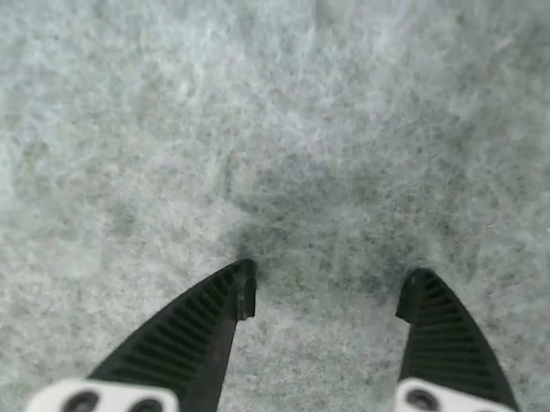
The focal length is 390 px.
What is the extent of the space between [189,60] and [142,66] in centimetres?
1.2

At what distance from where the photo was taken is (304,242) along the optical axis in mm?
117

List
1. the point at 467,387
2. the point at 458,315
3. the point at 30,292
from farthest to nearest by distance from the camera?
1. the point at 30,292
2. the point at 458,315
3. the point at 467,387

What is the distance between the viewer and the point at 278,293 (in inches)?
4.79

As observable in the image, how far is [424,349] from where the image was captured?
0.089 metres

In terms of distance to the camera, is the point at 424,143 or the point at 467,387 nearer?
the point at 467,387

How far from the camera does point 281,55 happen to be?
10.1 centimetres

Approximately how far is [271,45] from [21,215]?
8.6 centimetres

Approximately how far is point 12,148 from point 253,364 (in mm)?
97

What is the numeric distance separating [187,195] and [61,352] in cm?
6.9

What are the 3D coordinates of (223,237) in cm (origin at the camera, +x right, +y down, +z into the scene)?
(-1.8, 0.9, 11.5)

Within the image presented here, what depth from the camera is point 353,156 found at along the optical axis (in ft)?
0.359

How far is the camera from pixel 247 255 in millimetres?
117

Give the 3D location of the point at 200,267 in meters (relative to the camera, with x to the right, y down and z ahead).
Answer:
(-0.025, 0.019, 0.118)

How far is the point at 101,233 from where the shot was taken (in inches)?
4.49

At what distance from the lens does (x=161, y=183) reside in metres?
0.110

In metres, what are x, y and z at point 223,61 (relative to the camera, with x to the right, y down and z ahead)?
(-0.015, -0.038, 0.101)

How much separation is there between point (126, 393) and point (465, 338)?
7.4 centimetres

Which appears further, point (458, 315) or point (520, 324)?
point (520, 324)

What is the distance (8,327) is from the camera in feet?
0.402

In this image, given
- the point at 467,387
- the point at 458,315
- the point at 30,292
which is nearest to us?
the point at 467,387

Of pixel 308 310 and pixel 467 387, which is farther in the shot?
pixel 308 310

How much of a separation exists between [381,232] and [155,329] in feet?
0.224
